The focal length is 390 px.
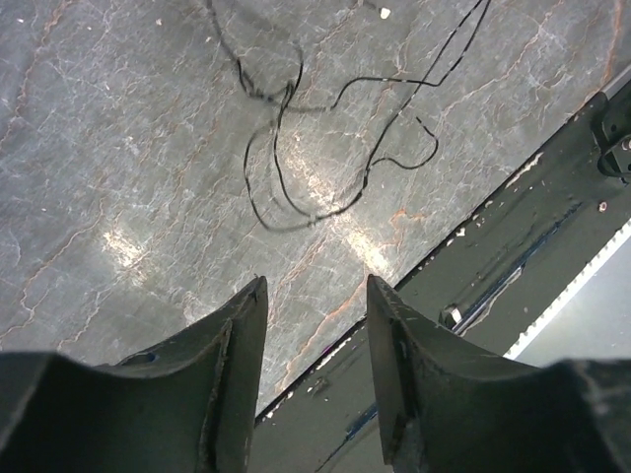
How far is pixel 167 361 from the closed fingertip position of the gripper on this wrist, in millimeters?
81

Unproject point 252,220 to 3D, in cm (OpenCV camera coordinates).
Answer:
(-4.2, -1.1, 23.7)

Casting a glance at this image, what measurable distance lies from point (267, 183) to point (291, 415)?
0.159 m

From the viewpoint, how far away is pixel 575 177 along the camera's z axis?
1.032ft

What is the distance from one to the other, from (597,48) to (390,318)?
33.5 cm

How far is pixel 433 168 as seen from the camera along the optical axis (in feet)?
0.895

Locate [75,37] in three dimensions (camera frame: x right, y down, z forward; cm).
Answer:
(-12.5, -10.1, 19.4)

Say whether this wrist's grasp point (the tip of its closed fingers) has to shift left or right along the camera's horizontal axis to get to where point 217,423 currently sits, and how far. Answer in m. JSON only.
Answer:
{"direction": "left", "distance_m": 0.021}

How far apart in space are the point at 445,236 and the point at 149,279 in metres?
0.202

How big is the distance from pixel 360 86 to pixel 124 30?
0.136 m

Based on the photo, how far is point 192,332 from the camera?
0.093 metres

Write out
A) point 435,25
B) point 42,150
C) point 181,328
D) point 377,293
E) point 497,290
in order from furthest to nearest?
point 497,290 → point 435,25 → point 181,328 → point 42,150 → point 377,293

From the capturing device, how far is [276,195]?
0.240m

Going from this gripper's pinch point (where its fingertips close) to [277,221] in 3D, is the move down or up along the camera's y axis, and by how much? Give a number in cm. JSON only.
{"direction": "up", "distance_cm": 3.0}

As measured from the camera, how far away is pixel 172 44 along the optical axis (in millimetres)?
208

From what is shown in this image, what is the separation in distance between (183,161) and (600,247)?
34.7cm

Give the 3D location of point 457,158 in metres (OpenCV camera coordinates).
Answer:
(0.098, -0.057, 0.278)

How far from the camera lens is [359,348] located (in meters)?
0.275

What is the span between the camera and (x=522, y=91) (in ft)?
0.943

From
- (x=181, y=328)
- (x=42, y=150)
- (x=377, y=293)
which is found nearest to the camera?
(x=377, y=293)

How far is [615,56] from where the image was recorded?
31.2 centimetres

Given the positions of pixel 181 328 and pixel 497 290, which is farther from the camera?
pixel 497 290

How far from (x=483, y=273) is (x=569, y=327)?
0.115 m

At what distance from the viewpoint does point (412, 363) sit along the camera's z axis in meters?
0.078

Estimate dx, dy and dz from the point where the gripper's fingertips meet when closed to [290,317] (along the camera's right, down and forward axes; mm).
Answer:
(-18, 34, 106)

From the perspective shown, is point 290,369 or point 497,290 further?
point 497,290

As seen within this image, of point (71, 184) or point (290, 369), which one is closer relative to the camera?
point (71, 184)
